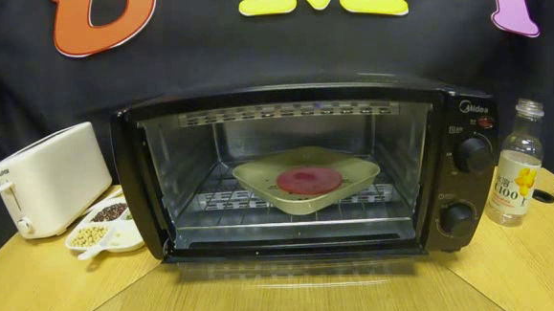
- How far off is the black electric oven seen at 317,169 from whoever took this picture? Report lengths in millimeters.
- The camera is 378 millimeters from the black electric oven seen at 317,169.
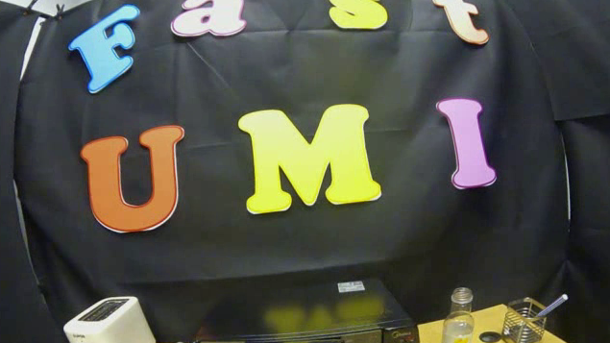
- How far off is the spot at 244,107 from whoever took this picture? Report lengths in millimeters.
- The camera is 774 millimeters from the spot at 244,107.
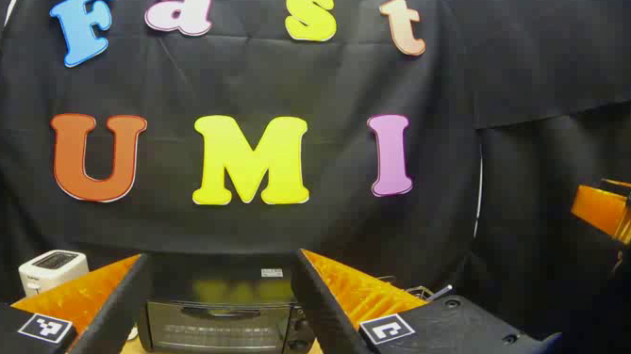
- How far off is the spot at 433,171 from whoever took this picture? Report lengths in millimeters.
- The camera is 1004 millimeters from the spot at 433,171.
